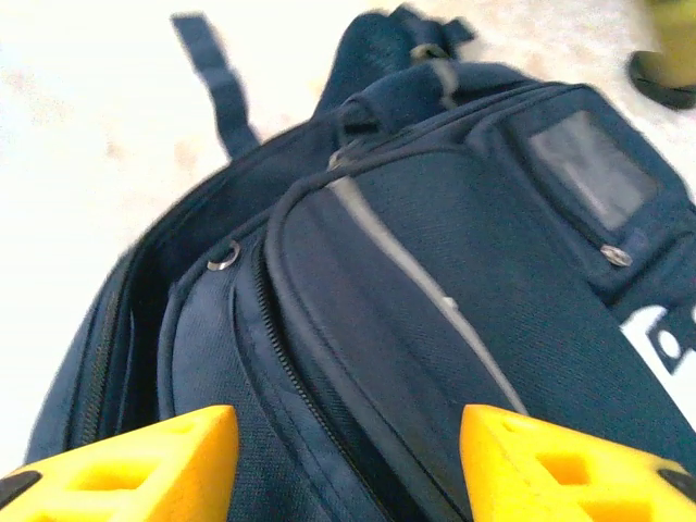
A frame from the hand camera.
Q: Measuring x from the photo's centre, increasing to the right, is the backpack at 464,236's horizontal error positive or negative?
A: Positive
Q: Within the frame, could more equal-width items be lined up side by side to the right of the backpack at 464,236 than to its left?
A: No
